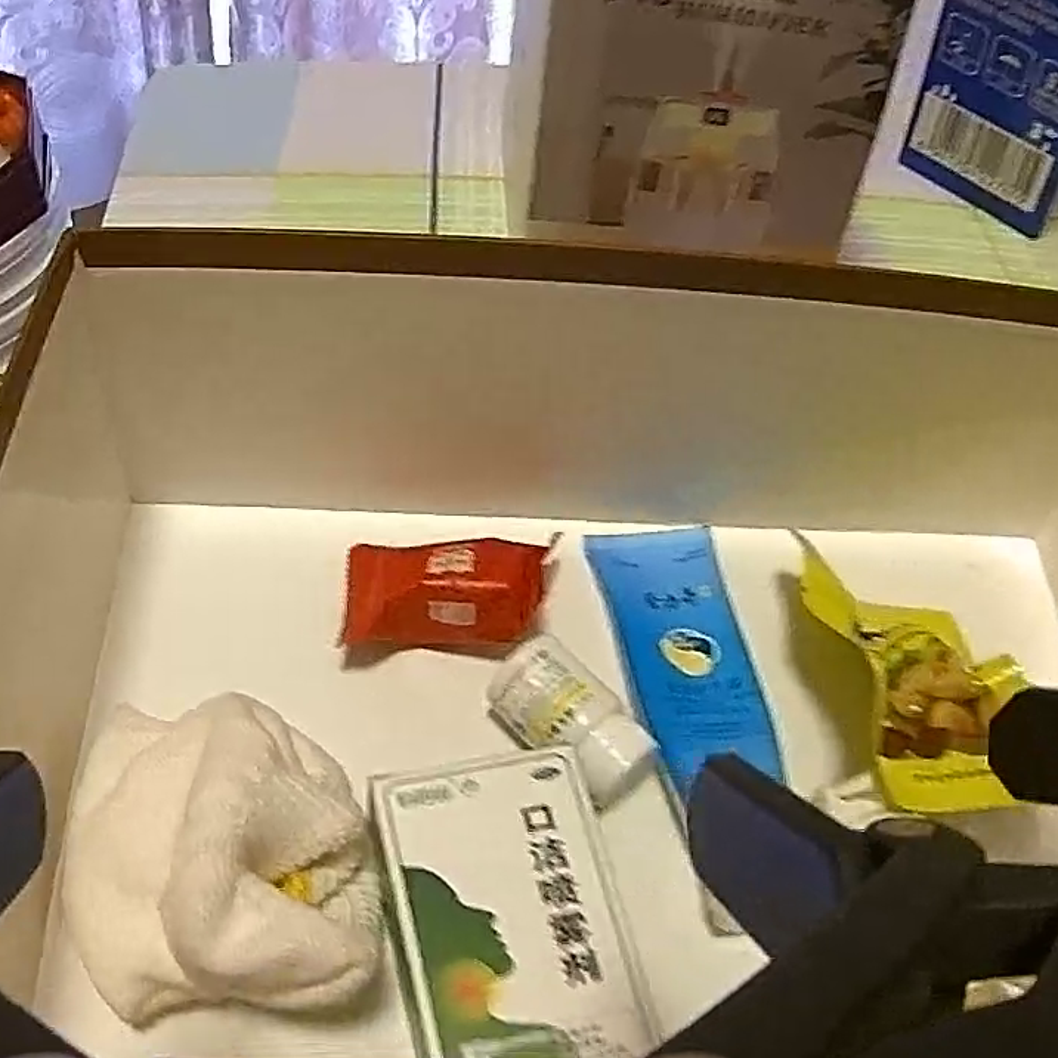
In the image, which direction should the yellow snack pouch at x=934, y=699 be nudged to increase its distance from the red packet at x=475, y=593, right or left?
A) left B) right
B
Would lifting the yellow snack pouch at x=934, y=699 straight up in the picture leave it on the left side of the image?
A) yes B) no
B
